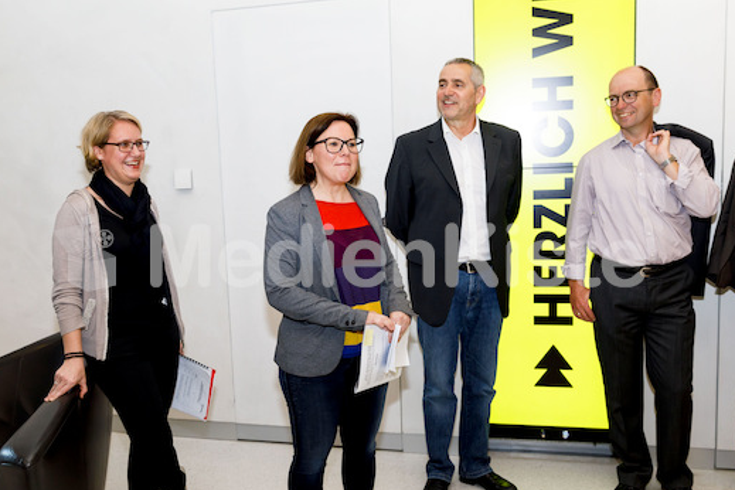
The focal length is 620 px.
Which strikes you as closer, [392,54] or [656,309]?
[656,309]

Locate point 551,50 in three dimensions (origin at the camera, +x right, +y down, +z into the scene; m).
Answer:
(0.95, -1.00, 3.27)

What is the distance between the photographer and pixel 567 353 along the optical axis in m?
3.37

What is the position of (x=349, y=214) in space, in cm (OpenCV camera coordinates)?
(-6, -11, 218)

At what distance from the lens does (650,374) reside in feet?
9.55

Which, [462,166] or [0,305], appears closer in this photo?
[462,166]

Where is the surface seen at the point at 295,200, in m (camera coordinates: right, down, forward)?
(-0.25, -0.15, 2.11)

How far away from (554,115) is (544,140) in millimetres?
139

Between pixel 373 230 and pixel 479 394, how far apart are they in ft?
4.07

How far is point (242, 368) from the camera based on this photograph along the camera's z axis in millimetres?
3767

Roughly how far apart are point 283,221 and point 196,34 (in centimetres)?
203

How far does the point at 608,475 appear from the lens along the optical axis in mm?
3193

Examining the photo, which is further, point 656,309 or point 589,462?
point 589,462

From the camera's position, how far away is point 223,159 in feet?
12.0

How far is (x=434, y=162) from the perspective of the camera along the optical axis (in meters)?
2.90

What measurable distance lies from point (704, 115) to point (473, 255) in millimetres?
1387

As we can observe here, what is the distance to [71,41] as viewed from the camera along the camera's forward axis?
3.77m

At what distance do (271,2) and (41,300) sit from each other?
2398mm

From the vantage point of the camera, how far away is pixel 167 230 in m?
3.78

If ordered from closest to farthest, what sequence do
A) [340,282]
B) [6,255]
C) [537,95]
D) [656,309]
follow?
1. [340,282]
2. [656,309]
3. [537,95]
4. [6,255]

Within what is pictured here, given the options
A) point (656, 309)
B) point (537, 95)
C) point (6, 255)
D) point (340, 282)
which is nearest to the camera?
point (340, 282)

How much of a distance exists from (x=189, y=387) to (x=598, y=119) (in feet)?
7.87

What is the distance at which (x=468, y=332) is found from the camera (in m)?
2.99
